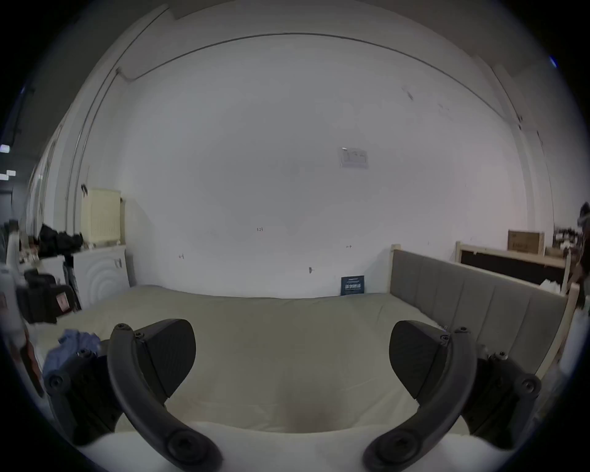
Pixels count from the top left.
The z-distance from the camera to pixel x=296, y=200 is 114.6 cm.
The distance from the camera to pixel x=307, y=93 is 108.9 cm.
distance from pixel x=307, y=93 to pixel x=296, y=200 is roughly 91.3 cm
The estimated depth of pixel x=368, y=243 from the camera is 116.4 cm.
Judging by eye, pixel x=357, y=340 is 61.6 cm from the camera.
